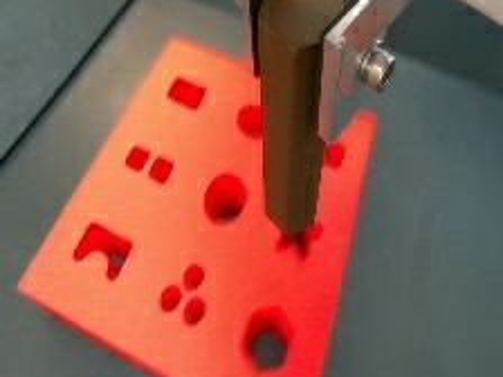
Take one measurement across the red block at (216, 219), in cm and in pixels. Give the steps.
Actual span ≈ 22.6 cm
Edge pixels: (102, 151), (338, 291)
Span in the image = √((338 − 102)² + (291 − 151)²) = 274 px
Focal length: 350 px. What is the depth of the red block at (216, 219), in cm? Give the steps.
Distance from the camera = focal length × actual span ÷ span in the image = 350 × 22.6 ÷ 274 = 28.9 cm
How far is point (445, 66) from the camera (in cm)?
43.8
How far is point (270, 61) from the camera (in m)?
0.127
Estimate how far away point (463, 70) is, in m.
0.432
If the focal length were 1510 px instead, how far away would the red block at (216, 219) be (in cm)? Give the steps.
Distance from the camera = focal length × actual span ÷ span in the image = 1510 × 22.6 ÷ 274 = 124.5 cm
